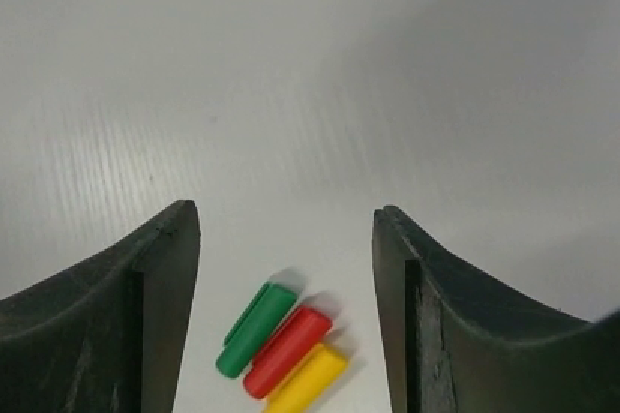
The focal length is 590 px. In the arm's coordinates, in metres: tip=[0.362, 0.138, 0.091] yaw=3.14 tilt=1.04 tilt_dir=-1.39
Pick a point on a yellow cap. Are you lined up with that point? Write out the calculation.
Yellow cap: pixel (325, 362)
Where the gripper would land if it went straight down: (365, 213)
Error right in the picture ≈ -0.014 m
Error up in the picture ≈ -0.055 m
Picture right, in the arm's axes = (cos(yaw), sin(yaw)) = (cos(3.14), sin(3.14)) = (-1.000, 0.002)
Picture up, in the arm's axes = (-sin(yaw), cos(yaw)) = (-0.002, -1.000)
Move = error right × picture right + error up × picture up = -0.014 × (-1.000, 0.002) + (-0.055) × (-0.002, -1.000) = (0.014, 0.055) m
New position = tip + move = (0.362, 0.138) + (0.014, 0.055) = (0.376, 0.193) m
Distance to move = √(0.014² + 0.055²) = 0.057 m
Lined up (within 0.02 m)? 0.057 ≥ 0.02, so no
